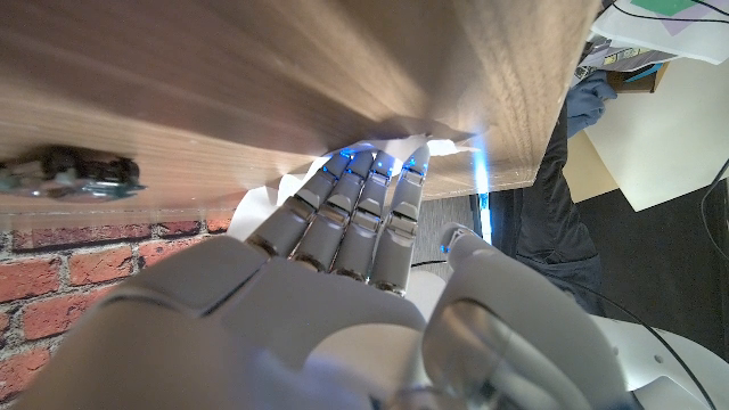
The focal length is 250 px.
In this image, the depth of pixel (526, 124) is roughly 0.159m.
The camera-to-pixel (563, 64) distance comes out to 0.094m.
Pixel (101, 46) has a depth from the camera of 0.062m.
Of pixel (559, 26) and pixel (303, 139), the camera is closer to pixel (559, 26).
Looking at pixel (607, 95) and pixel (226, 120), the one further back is pixel (607, 95).
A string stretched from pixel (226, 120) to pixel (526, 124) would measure 0.168m.
